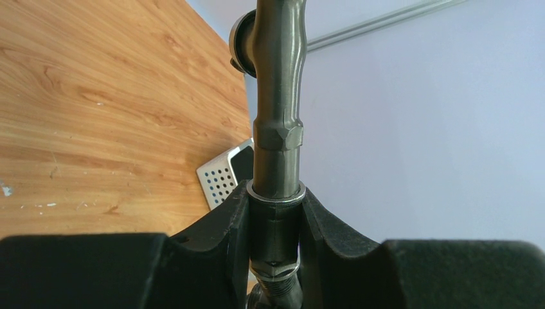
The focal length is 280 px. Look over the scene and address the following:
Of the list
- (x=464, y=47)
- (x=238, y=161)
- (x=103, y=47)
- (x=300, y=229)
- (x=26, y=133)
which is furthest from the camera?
(x=464, y=47)

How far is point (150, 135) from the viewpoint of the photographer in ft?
1.521

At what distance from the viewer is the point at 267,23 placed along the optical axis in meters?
0.094

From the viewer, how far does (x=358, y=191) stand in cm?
82.4

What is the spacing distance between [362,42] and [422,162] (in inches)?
16.70

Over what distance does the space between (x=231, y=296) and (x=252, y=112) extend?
89.0cm

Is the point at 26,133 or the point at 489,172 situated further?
the point at 489,172

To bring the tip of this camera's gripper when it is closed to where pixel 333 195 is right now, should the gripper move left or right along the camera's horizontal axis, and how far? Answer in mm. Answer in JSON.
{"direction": "right", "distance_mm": 171}

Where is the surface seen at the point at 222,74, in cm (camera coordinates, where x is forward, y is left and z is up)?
(78.2, 15.5, 23.2)

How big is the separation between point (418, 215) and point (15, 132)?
2.738ft

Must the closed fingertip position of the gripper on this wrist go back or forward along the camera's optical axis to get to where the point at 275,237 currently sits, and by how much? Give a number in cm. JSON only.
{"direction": "back", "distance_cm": 3.3}

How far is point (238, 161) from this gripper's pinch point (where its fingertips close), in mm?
470

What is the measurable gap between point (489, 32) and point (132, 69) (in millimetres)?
919

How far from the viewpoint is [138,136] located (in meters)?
0.439

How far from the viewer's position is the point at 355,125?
0.857 metres

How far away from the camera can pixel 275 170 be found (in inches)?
4.34

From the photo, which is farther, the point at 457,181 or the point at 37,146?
the point at 457,181

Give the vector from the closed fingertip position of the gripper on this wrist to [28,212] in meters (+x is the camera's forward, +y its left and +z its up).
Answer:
(0.130, 0.253, -0.037)

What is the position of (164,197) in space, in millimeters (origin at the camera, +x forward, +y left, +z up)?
(463, 190, -67)

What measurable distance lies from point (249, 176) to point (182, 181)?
158mm

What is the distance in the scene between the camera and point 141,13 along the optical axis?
19.98 inches

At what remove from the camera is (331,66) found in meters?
0.913

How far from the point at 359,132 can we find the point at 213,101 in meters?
0.446

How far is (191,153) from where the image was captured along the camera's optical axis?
560mm

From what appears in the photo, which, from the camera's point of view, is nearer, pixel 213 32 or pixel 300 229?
pixel 300 229

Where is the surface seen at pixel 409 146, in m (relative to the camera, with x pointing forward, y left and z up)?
(0.795, -0.380, 0.031)

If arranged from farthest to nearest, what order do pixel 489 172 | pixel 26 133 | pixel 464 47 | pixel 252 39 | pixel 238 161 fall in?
pixel 464 47 → pixel 489 172 → pixel 238 161 → pixel 26 133 → pixel 252 39
